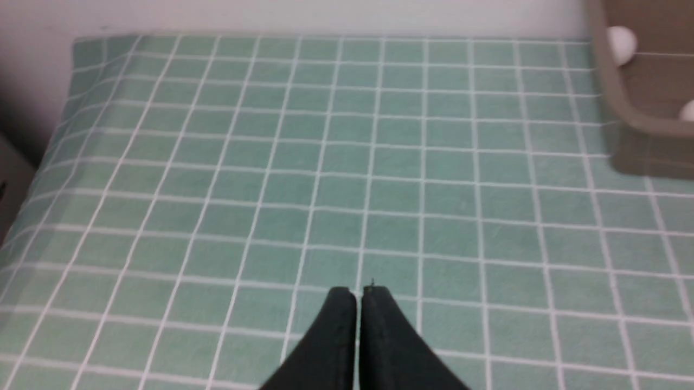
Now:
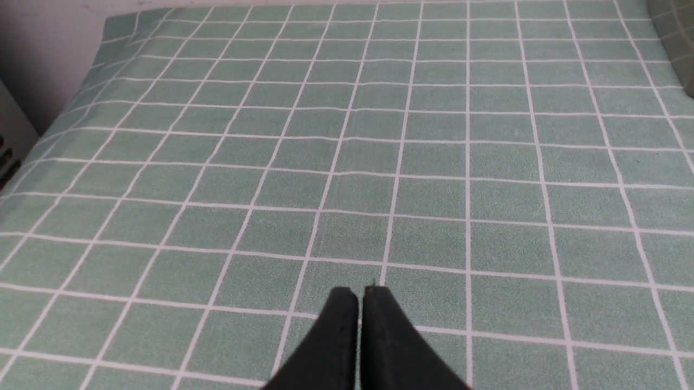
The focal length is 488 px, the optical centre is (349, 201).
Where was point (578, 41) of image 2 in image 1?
[523, 96]
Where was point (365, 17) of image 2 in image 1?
[330, 56]
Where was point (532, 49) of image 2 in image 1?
[482, 105]
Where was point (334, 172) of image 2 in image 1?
[304, 248]
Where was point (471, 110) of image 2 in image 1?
[424, 179]
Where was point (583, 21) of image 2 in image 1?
[530, 71]
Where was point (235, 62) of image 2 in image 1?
[207, 112]
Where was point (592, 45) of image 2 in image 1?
[535, 102]
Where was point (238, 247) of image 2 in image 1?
[226, 328]
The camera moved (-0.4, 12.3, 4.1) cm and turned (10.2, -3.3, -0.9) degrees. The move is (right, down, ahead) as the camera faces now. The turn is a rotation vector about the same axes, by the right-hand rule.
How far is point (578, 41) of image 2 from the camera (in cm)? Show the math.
Same point in image 1: (523, 96)
Lens distortion: small
Without the rotation = (523, 96) rotated by (-10.2, 3.3, 0.9) degrees = (552, 186)
Shift in y = 186 - 41 = 145 px
Pixels from centre = 186 - 201 = -15 px
Depth = (focal length * move down - pixels from centre * move ahead) / shift = (488 * 12.3 - (-15) * 4.1) / 145 = (6002.4 - (-61.5)) / 145 = 6063.9 / 145 = 41.8 cm
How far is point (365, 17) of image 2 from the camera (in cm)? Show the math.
Same point in image 1: (330, 56)
Lens distortion: small
Without the rotation = (330, 56) rotated by (-10.2, 3.3, 0.9) degrees = (360, 147)
Shift in y = 147 - 17 = 130 px
Pixels from centre = 147 - 201 = -54 px
Depth = (focal length * move down - pixels from centre * move ahead) / shift = (488 * 12.3 - (-54) * 4.1) / 130 = (6002.4 - (-221.4)) / 130 = 6223.8 / 130 = 47.9 cm
